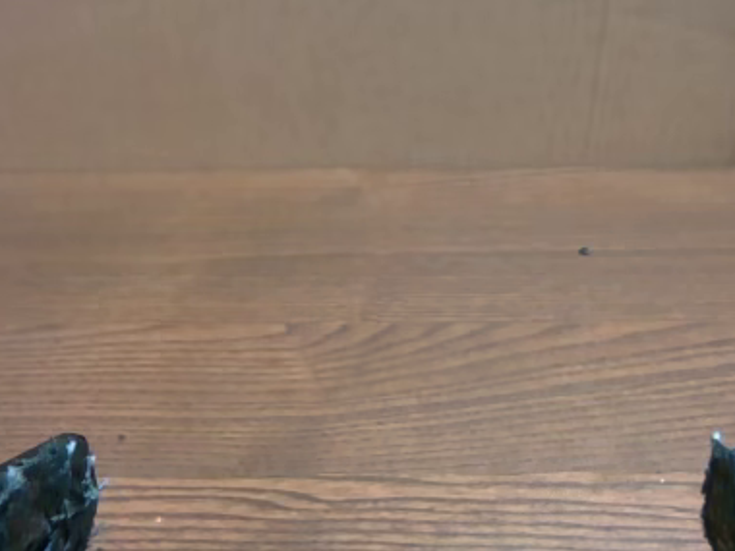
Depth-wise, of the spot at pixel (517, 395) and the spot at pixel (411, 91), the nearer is the spot at pixel (517, 395).
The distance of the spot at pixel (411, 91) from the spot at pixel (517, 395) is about 13.4 inches.
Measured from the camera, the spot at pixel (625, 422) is 12.8 inches away.
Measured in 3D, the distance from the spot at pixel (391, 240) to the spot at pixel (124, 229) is 8.9 inches.
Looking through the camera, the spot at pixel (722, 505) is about 3.5 inches away.
